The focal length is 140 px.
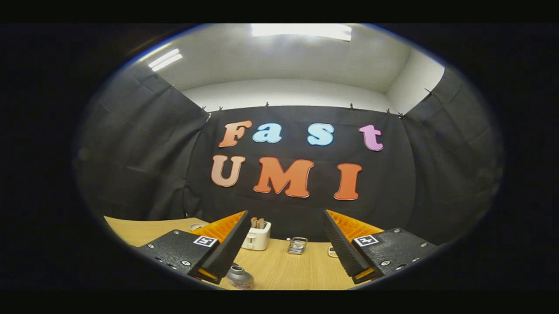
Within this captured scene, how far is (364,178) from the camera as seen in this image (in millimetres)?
859

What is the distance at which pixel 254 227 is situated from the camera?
713mm

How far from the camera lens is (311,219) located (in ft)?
2.778

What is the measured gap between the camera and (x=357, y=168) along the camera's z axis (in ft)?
2.896

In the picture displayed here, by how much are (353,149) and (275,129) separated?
0.596 m

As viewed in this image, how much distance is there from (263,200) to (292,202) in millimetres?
200

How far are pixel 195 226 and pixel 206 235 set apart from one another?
0.983m

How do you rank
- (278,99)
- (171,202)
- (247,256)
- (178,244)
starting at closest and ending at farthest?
(178,244)
(247,256)
(171,202)
(278,99)

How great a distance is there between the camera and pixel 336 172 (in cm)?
90.1

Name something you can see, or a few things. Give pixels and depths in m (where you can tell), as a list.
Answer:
- small clear glass cup (297, 245)
- white toaster (257, 235): 0.599 m
- bottle (239, 277)
- wooden table (279, 266): 0.471 m
- coaster (197, 226)

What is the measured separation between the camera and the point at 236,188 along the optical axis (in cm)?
98.8

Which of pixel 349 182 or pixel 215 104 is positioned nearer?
pixel 349 182

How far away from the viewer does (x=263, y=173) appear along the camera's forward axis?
3.210ft

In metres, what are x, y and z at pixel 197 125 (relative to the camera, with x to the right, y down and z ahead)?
(-0.803, -0.393, 1.109)

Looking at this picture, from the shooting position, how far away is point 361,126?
0.953 meters

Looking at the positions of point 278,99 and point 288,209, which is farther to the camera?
point 278,99

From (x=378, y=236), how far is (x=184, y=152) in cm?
129.2

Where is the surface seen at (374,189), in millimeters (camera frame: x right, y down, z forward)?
(624, 207, 826)
